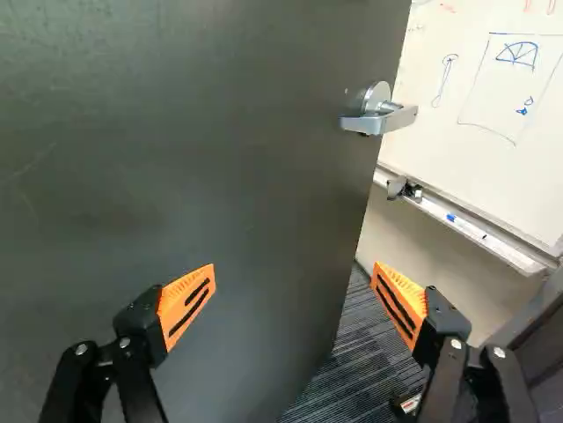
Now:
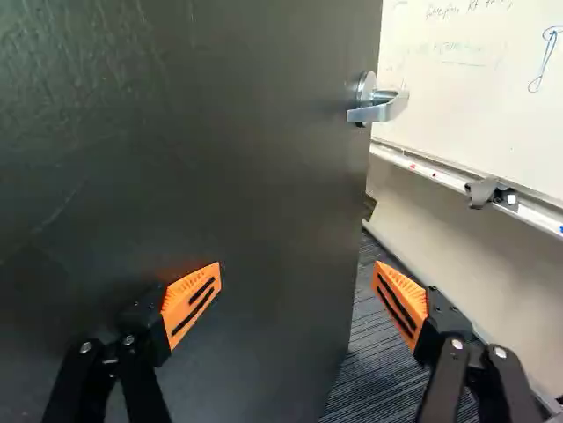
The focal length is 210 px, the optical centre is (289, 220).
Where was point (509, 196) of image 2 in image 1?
[417, 191]
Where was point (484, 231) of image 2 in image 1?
[407, 222]
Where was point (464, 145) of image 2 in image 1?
[390, 149]
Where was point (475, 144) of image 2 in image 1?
[397, 148]
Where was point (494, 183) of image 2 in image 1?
[405, 179]
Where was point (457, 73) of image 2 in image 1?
hidden
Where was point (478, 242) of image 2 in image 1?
[404, 232]
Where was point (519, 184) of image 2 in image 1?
[423, 181]
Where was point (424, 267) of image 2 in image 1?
[366, 255]
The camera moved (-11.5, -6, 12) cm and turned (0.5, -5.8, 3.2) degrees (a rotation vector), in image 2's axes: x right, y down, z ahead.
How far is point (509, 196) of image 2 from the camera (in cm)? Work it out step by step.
Match in image 1: (417, 191)
Lens distortion: too large to triangulate
Depth by eye ≈ 61.6 cm
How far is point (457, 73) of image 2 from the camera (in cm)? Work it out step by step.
Match in image 1: hidden, so can't triangulate
Depth by eye ≈ 69.4 cm
